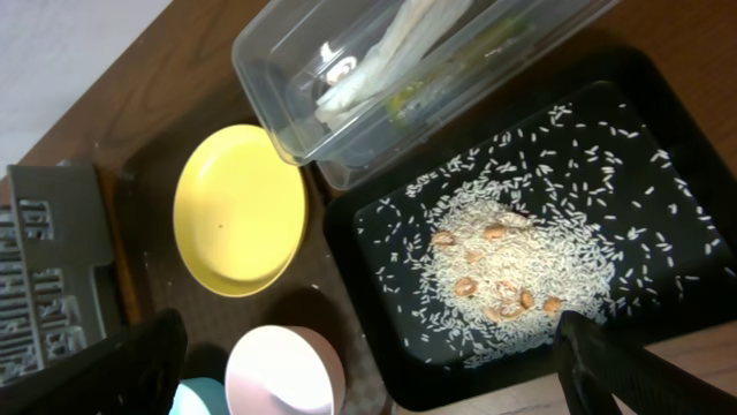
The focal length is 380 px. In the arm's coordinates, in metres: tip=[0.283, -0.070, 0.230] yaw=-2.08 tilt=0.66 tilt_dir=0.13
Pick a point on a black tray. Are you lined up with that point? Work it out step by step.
Black tray: at (615, 80)
Spot straight below the gripper: (485, 271)
Offset right in the picture ≈ 0.095 m
Offset up in the picture ≈ 0.144 m
Picture right, in the arm's axes = (cos(yaw), sin(yaw)) = (cos(-2.08), sin(-2.08)) = (-0.487, -0.873)
Picture up, in the arm's axes = (-sin(yaw), cos(yaw)) = (0.873, -0.487)
Move = offset right × picture right + offset up × picture up = 0.095 × (-0.487, -0.873) + 0.144 × (0.873, -0.487) = (0.079, -0.153) m
Goal = tip + move = (0.283, -0.070) + (0.079, -0.153) = (0.362, -0.223) m
Length of the move = √(0.079² + (-0.153)²) = 0.172 m
Lined up (within 0.02 m)? 0.172 ≥ 0.02, so no
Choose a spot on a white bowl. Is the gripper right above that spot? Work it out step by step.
White bowl: at (285, 378)
Spot straight below the gripper: (485, 271)
Offset right in the picture ≈ -0.198 m
Offset up in the picture ≈ -0.116 m
Picture right, in the arm's axes = (cos(yaw), sin(yaw)) = (cos(-2.08), sin(-2.08)) = (-0.487, -0.873)
Picture up, in the arm's axes = (-sin(yaw), cos(yaw)) = (0.873, -0.487)
Move = offset right × picture right + offset up × picture up = -0.198 × (-0.487, -0.873) + (-0.116) × (0.873, -0.487) = (-0.005, 0.229) m
Goal = tip + move = (0.283, -0.070) + (-0.005, 0.229) = (0.278, 0.159) m
Length of the move = √((-0.005)² + 0.229²) = 0.229 m
Lined up (within 0.02 m)? 0.229 ≥ 0.02, so no
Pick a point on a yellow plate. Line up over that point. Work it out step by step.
Yellow plate: at (238, 200)
Spot straight below the gripper: (485, 271)
Offset right in the picture ≈ -0.267 m
Offset up in the picture ≈ 0.068 m
Picture right, in the arm's axes = (cos(yaw), sin(yaw)) = (cos(-2.08), sin(-2.08)) = (-0.487, -0.873)
Picture up, in the arm's axes = (-sin(yaw), cos(yaw)) = (0.873, -0.487)
Move = offset right × picture right + offset up × picture up = -0.267 × (-0.487, -0.873) + 0.068 × (0.873, -0.487) = (0.189, 0.200) m
Goal = tip + move = (0.283, -0.070) + (0.189, 0.200) = (0.472, 0.130) m
Length of the move = √(0.189² + 0.200²) = 0.275 m
Lined up already (within 0.02 m)? 0.275 ≥ 0.02, so no
